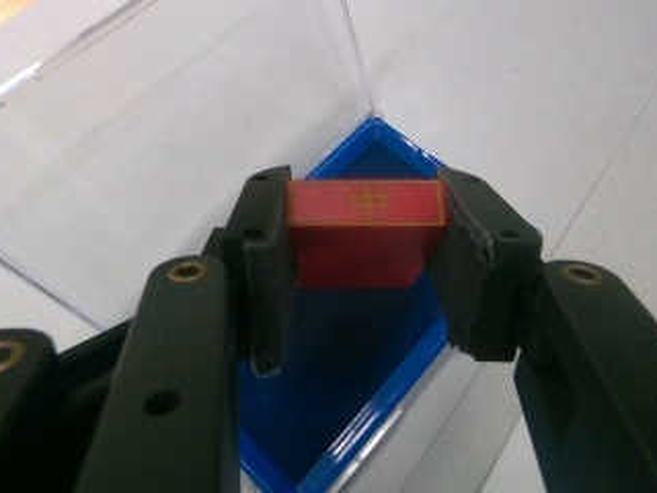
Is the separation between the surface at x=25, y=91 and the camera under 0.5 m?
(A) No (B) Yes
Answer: B
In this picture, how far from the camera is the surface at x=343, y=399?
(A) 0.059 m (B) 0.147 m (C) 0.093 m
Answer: B
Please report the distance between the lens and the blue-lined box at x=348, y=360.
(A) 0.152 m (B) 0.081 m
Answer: A
